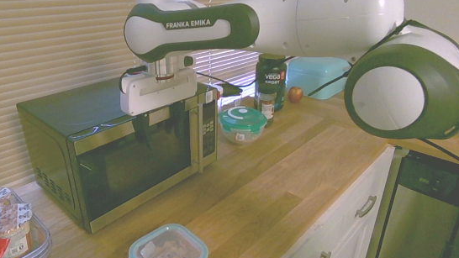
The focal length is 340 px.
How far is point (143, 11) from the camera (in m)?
0.549
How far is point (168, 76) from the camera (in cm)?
72.8
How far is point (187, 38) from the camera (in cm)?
51.5
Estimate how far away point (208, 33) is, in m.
0.491
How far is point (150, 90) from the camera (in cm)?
72.1
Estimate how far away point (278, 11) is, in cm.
45.1
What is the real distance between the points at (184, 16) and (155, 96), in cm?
26.0
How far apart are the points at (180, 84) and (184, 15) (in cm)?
28.2
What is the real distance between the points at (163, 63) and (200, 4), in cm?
14.0
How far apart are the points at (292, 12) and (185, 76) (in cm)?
37.8
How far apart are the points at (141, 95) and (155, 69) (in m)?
0.061
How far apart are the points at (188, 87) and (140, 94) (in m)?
0.138
